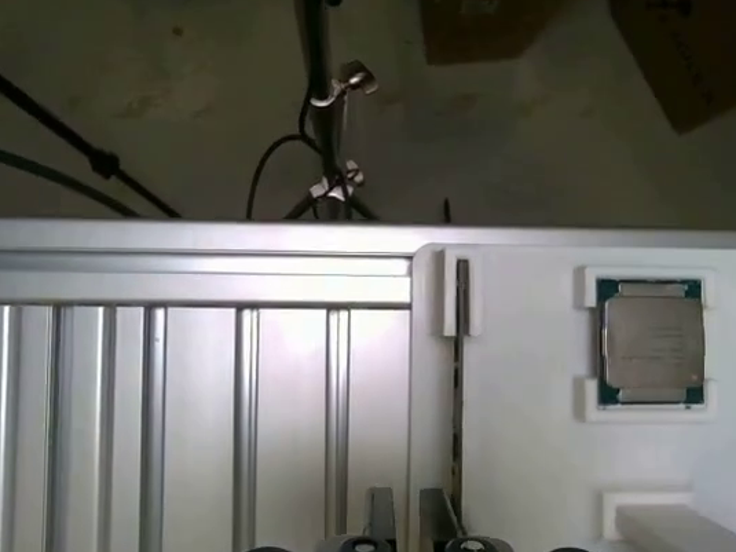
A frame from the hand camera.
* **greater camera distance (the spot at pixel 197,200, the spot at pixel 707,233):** The spot at pixel 197,200
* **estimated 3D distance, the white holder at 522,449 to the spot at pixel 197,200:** 96.3 centimetres
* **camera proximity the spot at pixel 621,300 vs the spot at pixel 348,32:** The spot at pixel 621,300
